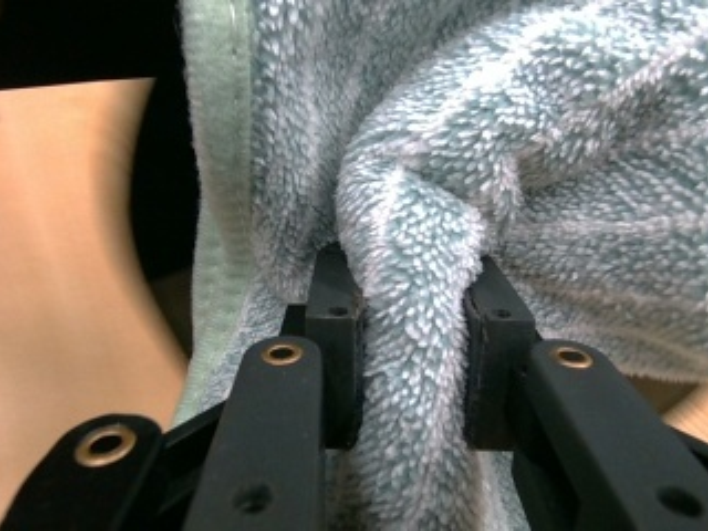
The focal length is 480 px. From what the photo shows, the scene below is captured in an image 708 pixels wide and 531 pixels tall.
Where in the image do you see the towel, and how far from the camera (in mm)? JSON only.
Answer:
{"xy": [512, 167], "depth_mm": 83}

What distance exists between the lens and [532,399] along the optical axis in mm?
69

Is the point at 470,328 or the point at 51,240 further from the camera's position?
the point at 51,240

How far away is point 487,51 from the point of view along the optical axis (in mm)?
82

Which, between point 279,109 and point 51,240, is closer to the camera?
point 279,109

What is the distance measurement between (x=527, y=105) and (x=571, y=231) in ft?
0.086

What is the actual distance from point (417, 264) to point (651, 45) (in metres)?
0.052

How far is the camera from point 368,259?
3.28 inches

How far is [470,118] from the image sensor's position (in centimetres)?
8.0

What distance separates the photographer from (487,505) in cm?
8.1

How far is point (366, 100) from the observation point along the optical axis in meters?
0.091

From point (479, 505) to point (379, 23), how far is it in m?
0.085

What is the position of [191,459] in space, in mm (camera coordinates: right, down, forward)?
(-23, 27, 68)

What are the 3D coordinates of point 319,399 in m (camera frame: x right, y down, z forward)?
(-0.004, 0.017, 0.062)

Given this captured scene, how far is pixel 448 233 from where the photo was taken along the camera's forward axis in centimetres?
8.3

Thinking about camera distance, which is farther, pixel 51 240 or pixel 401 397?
pixel 51 240

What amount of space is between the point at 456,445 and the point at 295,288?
0.140 feet

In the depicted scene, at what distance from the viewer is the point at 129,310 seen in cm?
22.4
